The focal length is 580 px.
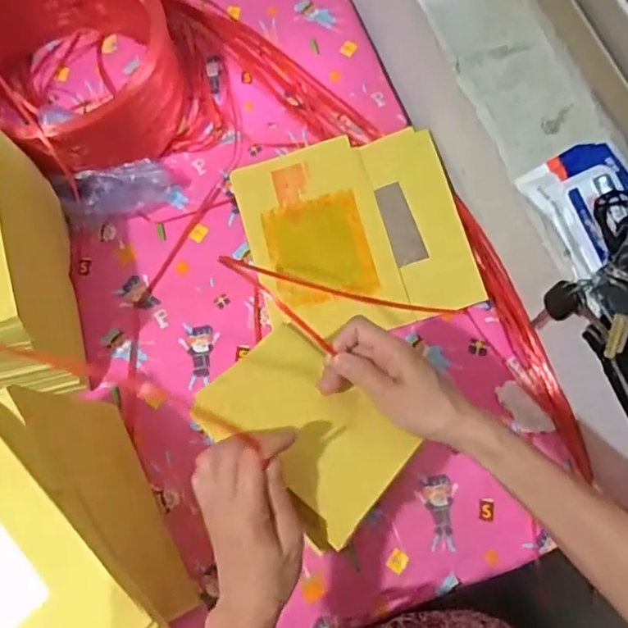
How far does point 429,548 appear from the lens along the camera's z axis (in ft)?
1.96

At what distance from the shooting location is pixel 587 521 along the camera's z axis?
391 millimetres

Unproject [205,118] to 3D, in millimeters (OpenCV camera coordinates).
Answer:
(-141, -254, 752)

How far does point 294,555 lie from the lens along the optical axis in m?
0.41

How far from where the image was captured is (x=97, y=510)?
494mm

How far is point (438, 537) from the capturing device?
59.9cm

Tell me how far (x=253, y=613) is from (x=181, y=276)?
1.343 feet

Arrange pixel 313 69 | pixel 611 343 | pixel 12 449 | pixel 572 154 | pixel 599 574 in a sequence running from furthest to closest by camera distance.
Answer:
pixel 313 69 > pixel 572 154 > pixel 611 343 > pixel 12 449 > pixel 599 574

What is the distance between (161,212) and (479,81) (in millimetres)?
402

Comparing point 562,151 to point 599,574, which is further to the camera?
point 562,151

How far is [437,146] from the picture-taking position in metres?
0.72

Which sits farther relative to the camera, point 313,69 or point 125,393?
point 313,69

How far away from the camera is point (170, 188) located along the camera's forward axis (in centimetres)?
72.5

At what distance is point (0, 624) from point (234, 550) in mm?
172

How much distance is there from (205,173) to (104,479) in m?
0.39

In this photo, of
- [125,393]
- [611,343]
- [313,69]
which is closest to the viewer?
[611,343]

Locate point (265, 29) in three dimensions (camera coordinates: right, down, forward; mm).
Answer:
(-67, -393, 799)

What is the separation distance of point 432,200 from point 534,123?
0.483 feet

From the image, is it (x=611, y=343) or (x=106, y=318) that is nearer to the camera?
(x=611, y=343)

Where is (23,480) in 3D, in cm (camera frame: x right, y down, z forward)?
(-21.7, 12.4, 43.2)

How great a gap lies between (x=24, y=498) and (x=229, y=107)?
536mm

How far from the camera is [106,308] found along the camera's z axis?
684 mm

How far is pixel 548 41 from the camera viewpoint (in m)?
0.61
